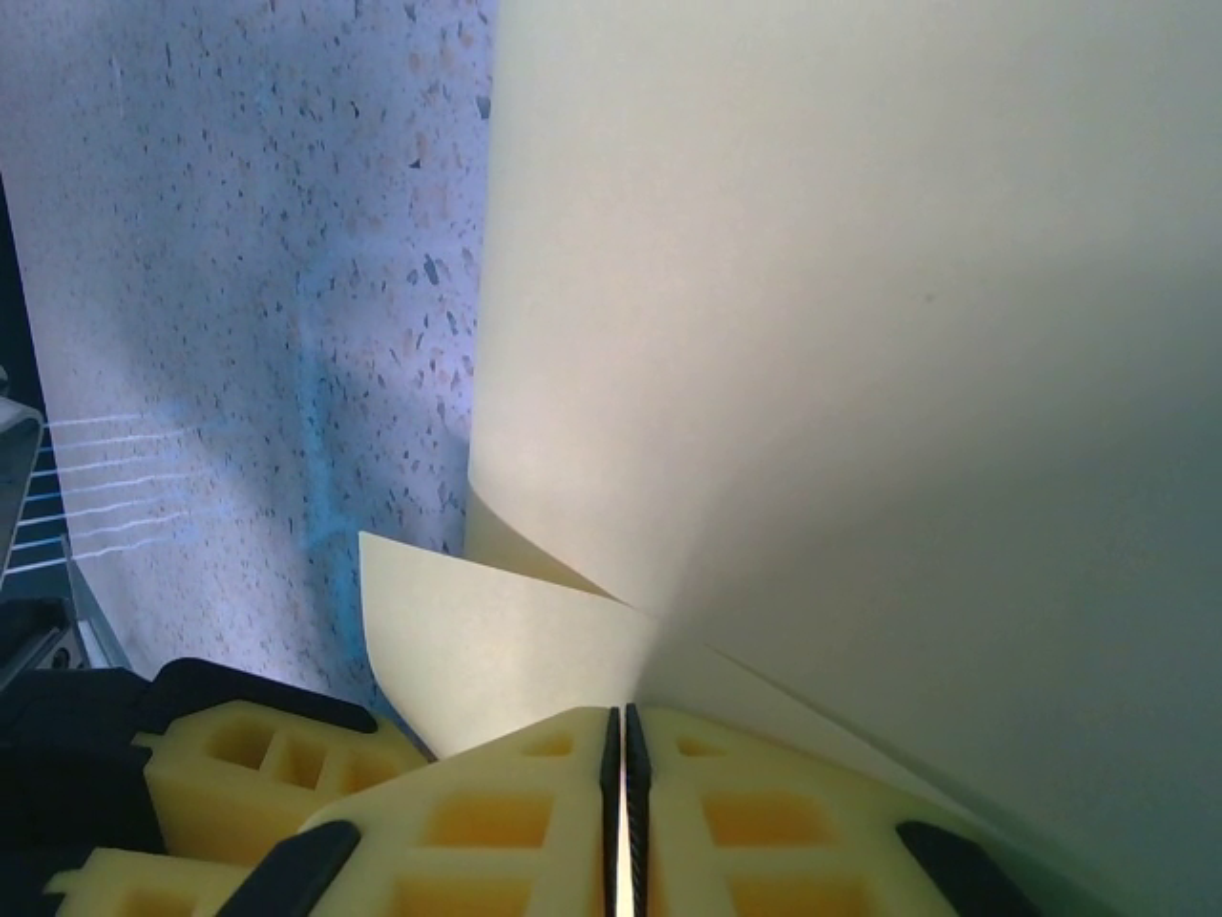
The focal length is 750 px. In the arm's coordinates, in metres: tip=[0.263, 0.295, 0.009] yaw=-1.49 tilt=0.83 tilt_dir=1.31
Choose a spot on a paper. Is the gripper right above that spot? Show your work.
Paper: at (850, 371)
Going straight down, the gripper lands at: (651, 729)
Gap right in the image ≈ 0.026 m
Gap up in the image ≈ 0.047 m
Image right, in the arm's axes = (cos(yaw), sin(yaw)) = (cos(-1.49), sin(-1.49)) = (0.081, -0.997)
Image up, in the arm's axes = (-sin(yaw), cos(yaw)) = (0.997, 0.081)
Move = gap right × image right + gap up × image up = 0.026 × (0.081, -0.997) + 0.047 × (0.997, 0.081) = (0.049, -0.022) m
Target = tip + move = (0.263, 0.295) + (0.049, -0.022) = (0.312, 0.273) m
Length of the move = √(0.049² + (-0.022)²) = 0.054 m
Lined up (within 0.02 m)? 0.054 ≥ 0.02, so no
